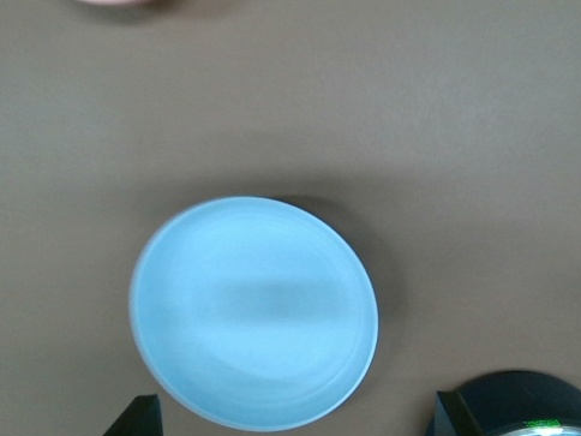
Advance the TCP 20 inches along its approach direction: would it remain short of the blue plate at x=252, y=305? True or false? False.
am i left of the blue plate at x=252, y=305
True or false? False.
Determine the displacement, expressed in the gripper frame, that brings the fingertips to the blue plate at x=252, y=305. 2.0 inches left; 1.1 inches down; 8.9 inches forward.
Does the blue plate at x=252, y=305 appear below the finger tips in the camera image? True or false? False.
